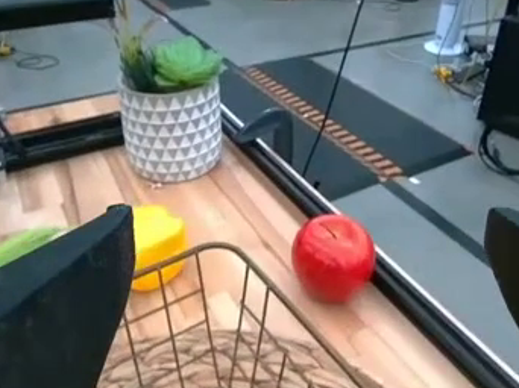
Measure the width of the dark red apple seen at (334,253) from the image. Give it in m. Answer in JSON. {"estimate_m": 0.078}
How far does the dark red apple seen at (334,253) lie from the point of view of this shot? Give it in m. Answer in JSON. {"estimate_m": 0.450}
